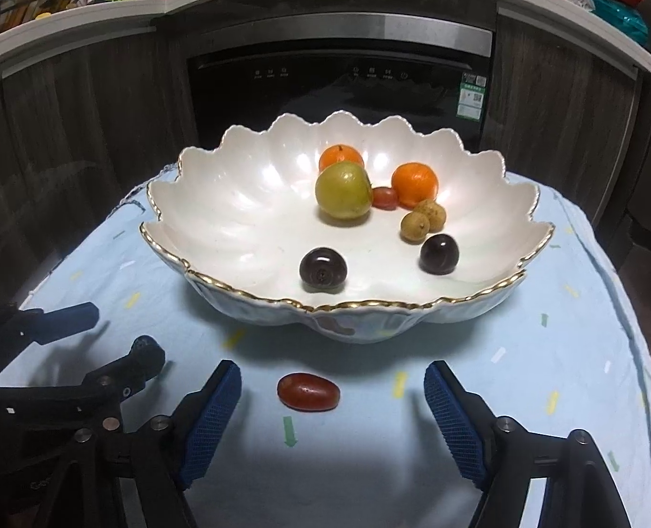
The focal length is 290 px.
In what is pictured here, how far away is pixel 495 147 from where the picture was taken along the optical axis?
0.438 metres

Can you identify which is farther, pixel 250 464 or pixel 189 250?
pixel 189 250

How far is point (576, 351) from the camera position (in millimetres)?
136

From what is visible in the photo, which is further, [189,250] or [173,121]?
[173,121]

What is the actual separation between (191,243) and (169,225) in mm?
21

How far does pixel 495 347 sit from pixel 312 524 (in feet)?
0.459

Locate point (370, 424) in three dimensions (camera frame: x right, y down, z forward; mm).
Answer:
(21, 76, 122)

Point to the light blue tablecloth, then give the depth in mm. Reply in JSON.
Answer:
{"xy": [566, 359], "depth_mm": 133}

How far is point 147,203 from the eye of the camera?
291 mm

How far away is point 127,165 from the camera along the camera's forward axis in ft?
1.476

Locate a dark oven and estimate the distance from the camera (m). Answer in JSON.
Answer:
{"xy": [338, 83], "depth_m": 0.451}

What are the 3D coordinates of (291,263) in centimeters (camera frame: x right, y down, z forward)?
(-2.4, 0.0, 20.3)

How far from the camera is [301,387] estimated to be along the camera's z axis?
127mm

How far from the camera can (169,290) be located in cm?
19.2

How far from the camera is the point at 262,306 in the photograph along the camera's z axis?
0.348 ft

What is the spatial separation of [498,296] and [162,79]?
690 millimetres

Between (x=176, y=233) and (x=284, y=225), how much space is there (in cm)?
9.4

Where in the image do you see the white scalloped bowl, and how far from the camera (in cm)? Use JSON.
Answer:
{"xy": [214, 221], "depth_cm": 22.3}

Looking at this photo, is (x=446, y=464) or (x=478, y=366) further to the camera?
(x=478, y=366)

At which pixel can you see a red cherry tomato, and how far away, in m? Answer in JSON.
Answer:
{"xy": [309, 391], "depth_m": 0.126}

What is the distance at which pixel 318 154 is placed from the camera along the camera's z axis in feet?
0.984
